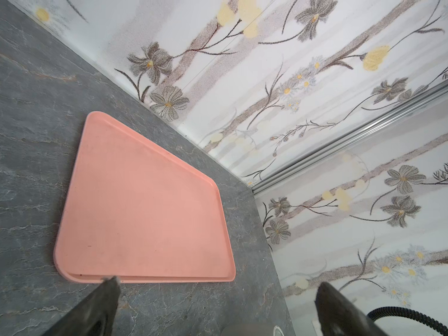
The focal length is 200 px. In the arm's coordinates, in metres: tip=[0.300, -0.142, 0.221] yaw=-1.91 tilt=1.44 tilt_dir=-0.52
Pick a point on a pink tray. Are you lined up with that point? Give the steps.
Pink tray: at (143, 230)
Where the gripper would land if it went straight down: below the picture
Offset right in the picture ≈ 0.071 m
Offset up in the picture ≈ 0.164 m
Picture right, in the arm's axes = (cos(yaw), sin(yaw)) = (cos(-1.91), sin(-1.91)) = (-0.333, -0.943)
Picture up, in the arm's axes = (-sin(yaw), cos(yaw)) = (0.943, -0.333)
Move = offset right × picture right + offset up × picture up = 0.071 × (-0.333, -0.943) + 0.164 × (0.943, -0.333) = (0.131, -0.122) m
Target = tip + move = (0.300, -0.142) + (0.131, -0.122) = (0.431, -0.264) m
Length of the move = √(0.131² + (-0.122)²) = 0.179 m
Lined up (within 0.02 m)? 0.179 ≥ 0.02, so no
